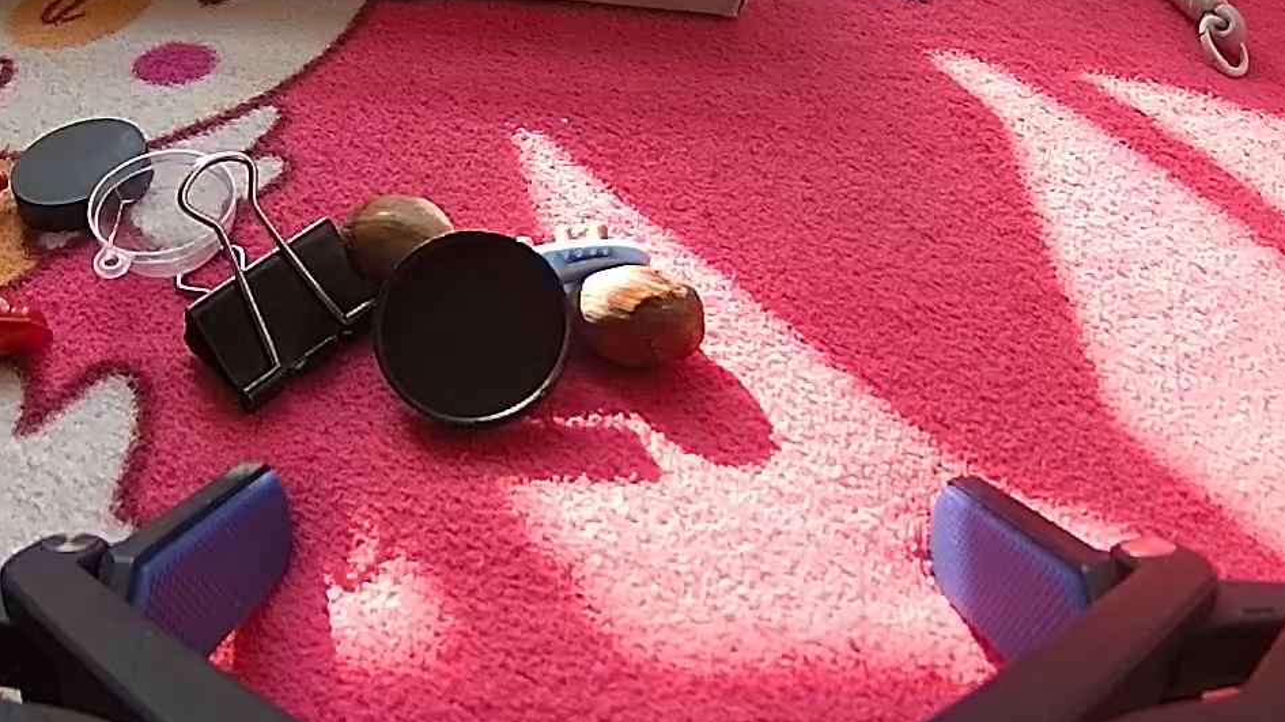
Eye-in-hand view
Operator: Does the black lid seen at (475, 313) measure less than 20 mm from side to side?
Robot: no
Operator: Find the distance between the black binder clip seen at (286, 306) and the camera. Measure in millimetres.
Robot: The camera is 174 mm from the black binder clip seen at (286, 306).
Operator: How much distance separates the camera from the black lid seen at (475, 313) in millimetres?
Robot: That's 169 mm.
